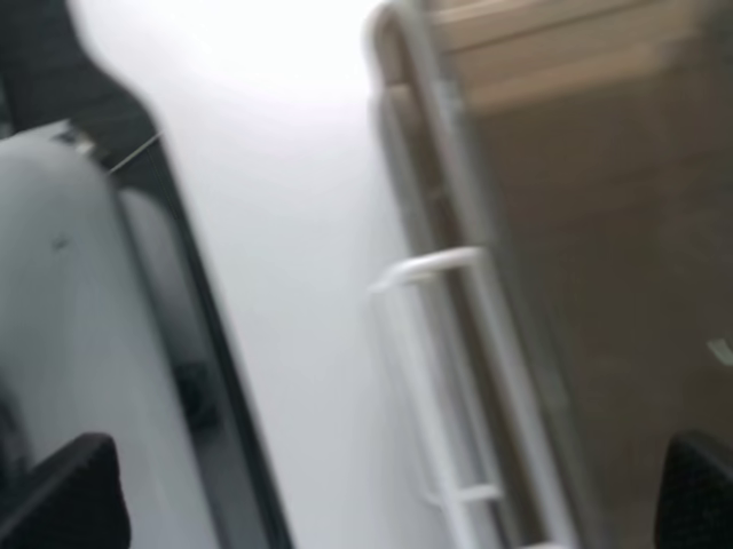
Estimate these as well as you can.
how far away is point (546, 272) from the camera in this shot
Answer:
37.8 cm.
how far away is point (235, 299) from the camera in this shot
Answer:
37.6 cm.
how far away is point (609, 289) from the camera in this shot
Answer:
37.8 cm.
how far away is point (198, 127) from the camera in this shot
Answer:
38.5 cm.
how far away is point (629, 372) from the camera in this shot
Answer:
37.3 cm.
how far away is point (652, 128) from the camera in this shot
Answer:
38.7 cm.
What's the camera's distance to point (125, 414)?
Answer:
57.1 cm.
